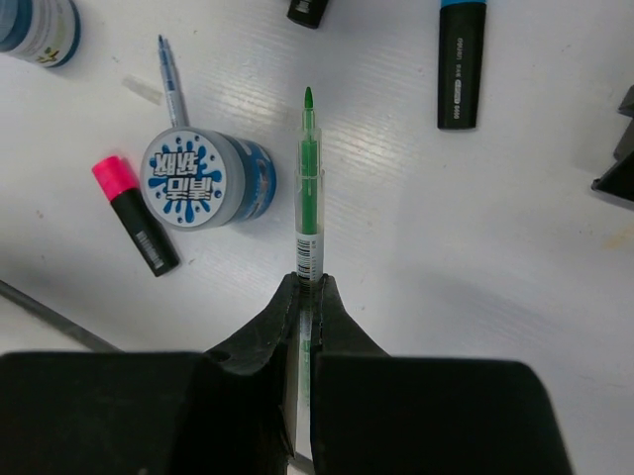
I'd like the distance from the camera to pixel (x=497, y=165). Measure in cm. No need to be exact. 25 cm
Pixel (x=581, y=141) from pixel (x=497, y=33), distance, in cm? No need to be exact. 8 cm
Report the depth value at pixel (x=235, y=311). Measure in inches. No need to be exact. 12 in
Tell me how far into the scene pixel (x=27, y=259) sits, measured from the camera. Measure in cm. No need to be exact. 37 cm
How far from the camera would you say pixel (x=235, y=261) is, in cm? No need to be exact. 31 cm
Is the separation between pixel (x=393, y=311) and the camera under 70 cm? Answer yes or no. yes
